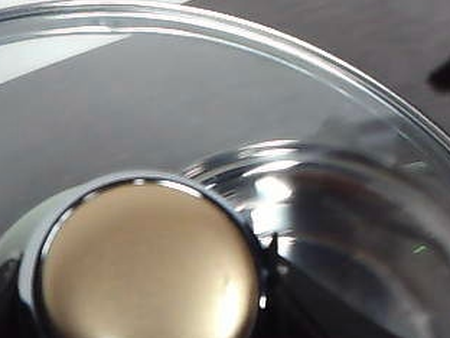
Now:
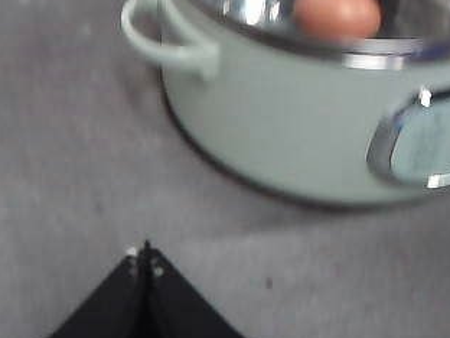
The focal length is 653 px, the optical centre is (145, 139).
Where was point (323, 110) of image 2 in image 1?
out of view
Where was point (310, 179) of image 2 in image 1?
out of view
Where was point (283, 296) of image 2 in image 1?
out of view
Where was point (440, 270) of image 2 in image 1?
out of view
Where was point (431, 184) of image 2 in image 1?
out of view
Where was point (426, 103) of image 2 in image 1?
out of view
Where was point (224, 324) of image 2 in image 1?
on the gripper
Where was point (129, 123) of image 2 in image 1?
out of view
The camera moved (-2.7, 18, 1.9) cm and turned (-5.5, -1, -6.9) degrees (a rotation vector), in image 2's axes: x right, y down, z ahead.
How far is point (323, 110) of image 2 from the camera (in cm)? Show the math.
Match in image 1: out of view, so can't triangulate
Depth by eye ≈ 33.9 cm
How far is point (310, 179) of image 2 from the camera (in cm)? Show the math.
Match in image 1: out of view, so can't triangulate
Depth by eye ≈ 37.9 cm
